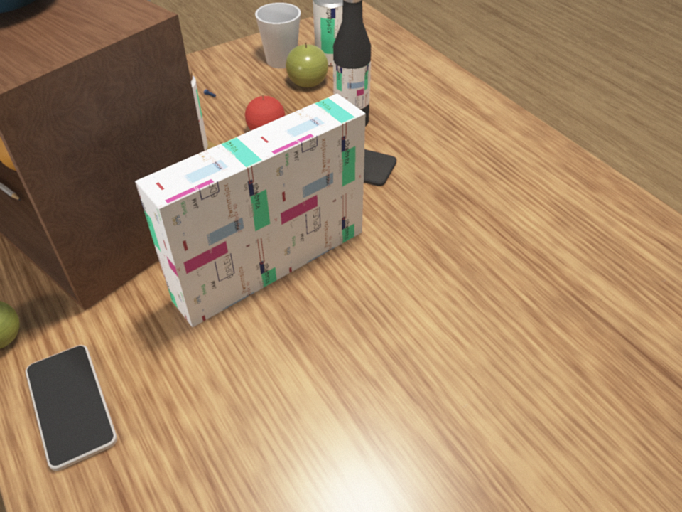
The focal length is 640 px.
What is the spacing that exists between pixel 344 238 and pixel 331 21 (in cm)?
47.6

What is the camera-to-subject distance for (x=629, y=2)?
2758 millimetres

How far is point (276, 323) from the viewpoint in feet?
2.640

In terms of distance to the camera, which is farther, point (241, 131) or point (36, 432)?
point (241, 131)

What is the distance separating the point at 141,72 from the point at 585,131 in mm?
1752

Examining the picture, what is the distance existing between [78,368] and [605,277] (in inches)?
26.50

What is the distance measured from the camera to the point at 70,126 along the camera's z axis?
0.673 metres

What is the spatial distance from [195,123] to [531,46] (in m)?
2.036

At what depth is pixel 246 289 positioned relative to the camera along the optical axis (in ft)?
2.702

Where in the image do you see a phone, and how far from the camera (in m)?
(69,407), 0.714 m

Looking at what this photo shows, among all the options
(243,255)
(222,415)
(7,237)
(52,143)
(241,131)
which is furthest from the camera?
(241,131)

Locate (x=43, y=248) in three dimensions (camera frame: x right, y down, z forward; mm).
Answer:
(-406, -10, 880)

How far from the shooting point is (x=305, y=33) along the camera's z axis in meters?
1.316

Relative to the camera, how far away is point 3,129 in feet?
2.031

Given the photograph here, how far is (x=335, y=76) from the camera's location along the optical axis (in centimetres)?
102.7

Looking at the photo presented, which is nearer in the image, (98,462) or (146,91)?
(98,462)

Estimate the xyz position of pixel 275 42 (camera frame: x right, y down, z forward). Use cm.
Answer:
(-11.9, -39.0, 117.6)

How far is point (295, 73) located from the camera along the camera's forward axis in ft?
3.723
